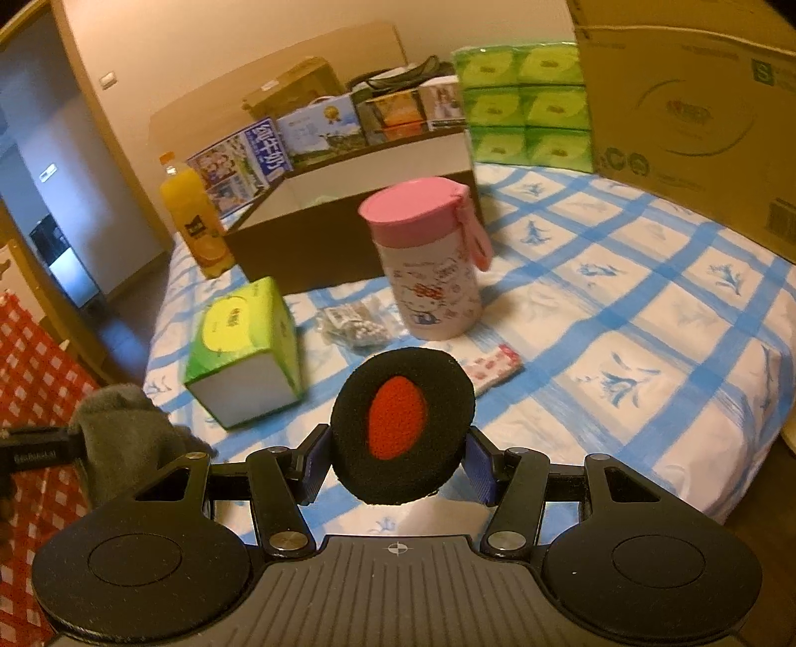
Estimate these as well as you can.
Which direction, right or left, would a robot push the box seen at (242, 372) to get it to the pink-lidded cup?
right
quick one: does the pink-lidded cup move right or left to get to the blue checked cloth seen at (647, 322)?
right
Is the pink-lidded cup too wide for the jaws at an opening of 20 cm? Return a boolean.
false
Starting from the box seen at (242, 372), which way in the image do you go to reach the pink-lidded cup: up or down?
up
